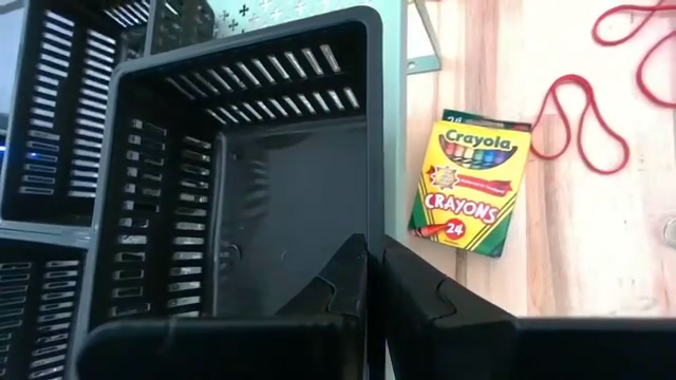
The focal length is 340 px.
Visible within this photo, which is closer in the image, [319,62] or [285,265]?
[319,62]

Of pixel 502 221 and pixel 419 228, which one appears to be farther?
pixel 419 228

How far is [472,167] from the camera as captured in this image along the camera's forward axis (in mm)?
265

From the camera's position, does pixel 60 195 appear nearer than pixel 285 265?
No

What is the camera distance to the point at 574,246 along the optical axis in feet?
0.839

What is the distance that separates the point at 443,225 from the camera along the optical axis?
0.881ft

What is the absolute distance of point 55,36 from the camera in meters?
0.216

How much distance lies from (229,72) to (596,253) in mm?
275

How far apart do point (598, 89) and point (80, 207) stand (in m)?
0.383

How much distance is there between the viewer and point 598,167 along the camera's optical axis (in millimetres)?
255

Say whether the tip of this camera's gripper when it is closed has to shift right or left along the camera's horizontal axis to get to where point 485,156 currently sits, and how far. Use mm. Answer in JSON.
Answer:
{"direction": "right", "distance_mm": 101}

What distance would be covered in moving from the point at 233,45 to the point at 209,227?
0.086m

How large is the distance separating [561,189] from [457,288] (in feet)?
0.803

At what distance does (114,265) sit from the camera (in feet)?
0.416

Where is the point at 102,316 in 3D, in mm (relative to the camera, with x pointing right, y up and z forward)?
(-86, -45, 123)

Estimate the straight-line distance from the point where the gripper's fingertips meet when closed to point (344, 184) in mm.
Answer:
44

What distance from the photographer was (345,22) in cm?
10.4

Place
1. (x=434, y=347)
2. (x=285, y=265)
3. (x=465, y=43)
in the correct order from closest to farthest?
(x=434, y=347), (x=285, y=265), (x=465, y=43)

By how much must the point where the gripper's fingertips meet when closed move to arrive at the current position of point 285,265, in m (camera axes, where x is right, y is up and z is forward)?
(-0.034, -0.013, 0.040)

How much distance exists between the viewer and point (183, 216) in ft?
0.503

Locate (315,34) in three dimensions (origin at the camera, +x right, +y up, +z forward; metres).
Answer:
(-0.008, 0.051, 0.109)

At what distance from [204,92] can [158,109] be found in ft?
0.071

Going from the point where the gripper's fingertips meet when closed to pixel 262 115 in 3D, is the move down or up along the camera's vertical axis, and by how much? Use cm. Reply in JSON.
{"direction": "up", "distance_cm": 5.4}

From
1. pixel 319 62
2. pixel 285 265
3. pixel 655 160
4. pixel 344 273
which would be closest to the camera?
pixel 344 273

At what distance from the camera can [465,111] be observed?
298mm

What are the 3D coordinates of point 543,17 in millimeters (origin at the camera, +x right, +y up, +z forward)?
(168, 146, 281)

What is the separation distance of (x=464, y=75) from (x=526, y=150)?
0.092 metres
